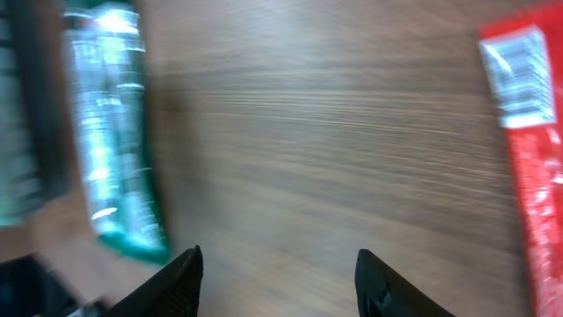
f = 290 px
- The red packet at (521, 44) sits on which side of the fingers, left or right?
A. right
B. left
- A.
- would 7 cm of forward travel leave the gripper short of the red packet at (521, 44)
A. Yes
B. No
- B.
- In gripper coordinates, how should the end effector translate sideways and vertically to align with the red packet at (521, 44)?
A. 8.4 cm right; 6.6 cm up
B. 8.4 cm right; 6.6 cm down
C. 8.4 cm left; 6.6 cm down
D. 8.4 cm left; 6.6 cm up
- A.
